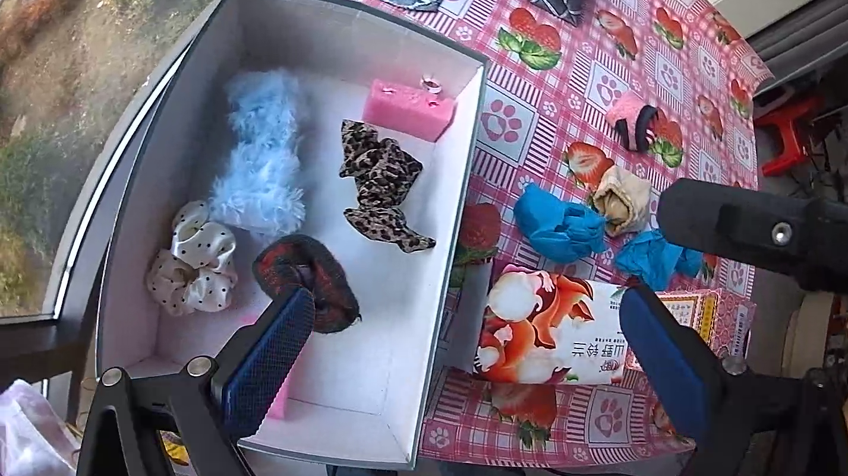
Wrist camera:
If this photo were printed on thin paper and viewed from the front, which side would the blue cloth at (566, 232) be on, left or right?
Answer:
right
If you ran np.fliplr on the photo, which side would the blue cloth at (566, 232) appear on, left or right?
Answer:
left
